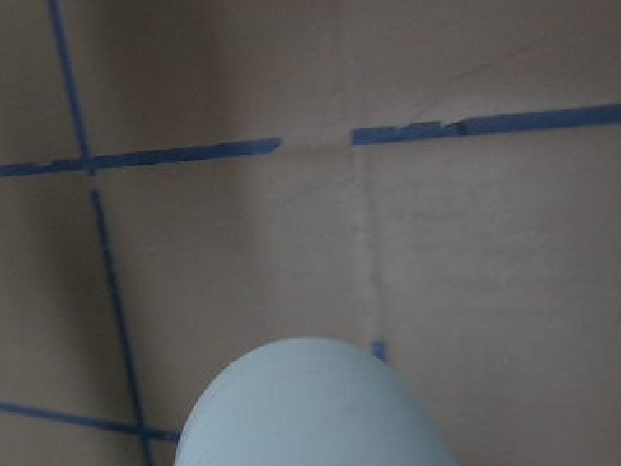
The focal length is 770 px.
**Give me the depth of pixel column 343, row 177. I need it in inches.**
Roughly 20 in.

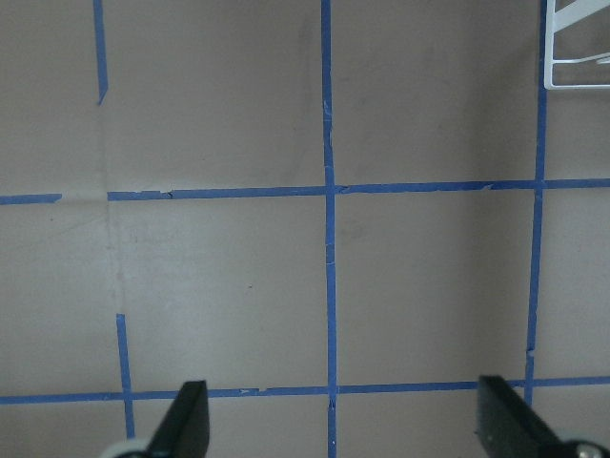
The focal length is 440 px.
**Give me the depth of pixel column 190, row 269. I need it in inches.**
Roughly 20 in.

